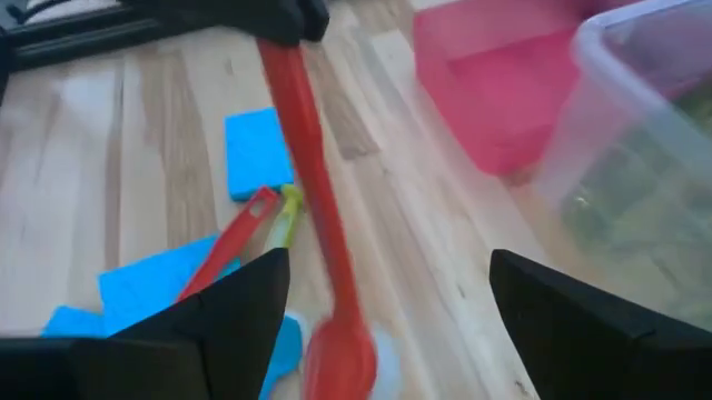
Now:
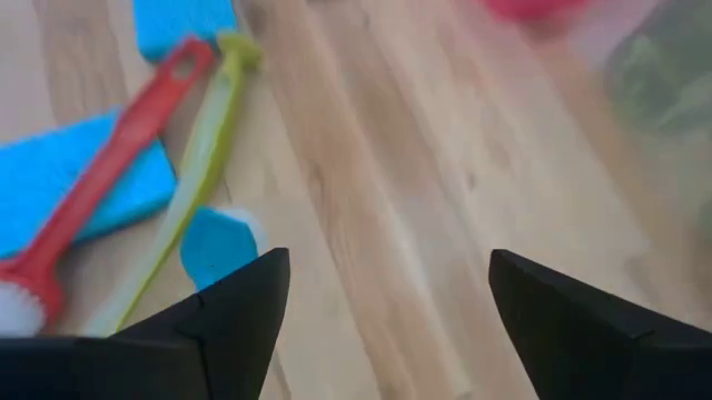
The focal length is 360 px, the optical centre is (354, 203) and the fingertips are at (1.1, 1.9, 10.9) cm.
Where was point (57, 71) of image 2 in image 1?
[172, 207]
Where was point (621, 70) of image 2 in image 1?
[573, 208]
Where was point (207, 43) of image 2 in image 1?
[274, 191]
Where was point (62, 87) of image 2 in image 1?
[176, 219]
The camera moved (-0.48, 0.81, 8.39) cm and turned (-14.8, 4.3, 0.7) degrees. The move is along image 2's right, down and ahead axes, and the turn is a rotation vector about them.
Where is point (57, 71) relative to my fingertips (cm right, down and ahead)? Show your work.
In image 1: (172, 207)
Lens distortion: small
With the camera's turn undone = (172, 207) rotated by (14.8, -4.3, -0.7) degrees = (130, 113)
Disparity in x = 130 − 57 = 73 px
Pixels from centre = 130 − 354 = -224 px
Depth = (focal length × move right − pixels from centre × move ahead) / disparity = (360 × (-0.48) − (-224) × 8.39) / 73 = (-172.8 − (-1879.36)) / 73 = 1706.56 / 73 = 23.4 cm
Right of the camera ≈ -19.6 cm
Down from the camera ≈ -8.7 cm
Offset = (right, down, depth) − fingertips = (-19.6, -8.7, 23.4) − (1.1, 1.9, 10.9) = (-20.7, -10.6, 12.5) cm
Would closing now pinch that exact spot? no
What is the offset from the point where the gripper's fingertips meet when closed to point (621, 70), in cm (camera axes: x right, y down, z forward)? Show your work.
In image 1: (573, 208)
Lens distortion: small
With the camera's turn undone = (573, 208) rotated by (14.8, -4.3, -0.7) degrees = (543, 112)
Disparity in x = 543 − 621 = -78 px
Pixels from centre = 543 − 354 = 189 px
Depth = (focal length × move right − pixels from centre × move ahead) / disparity = (360 × (-0.48) − 189 × 8.39) / (-78) = (-172.8 − 1585.71) / (-78) = -1758.51 / (-78) = 22.5 cm
Right of the camera ≈ 16.9 cm
Down from the camera ≈ -8.5 cm
Offset = (right, down, depth) − fingertips = (16.9, -8.5, 22.5) − (1.1, 1.9, 10.9) = (15.8, -10.4, 11.6) cm
Would closing now pinch that exact spot? no
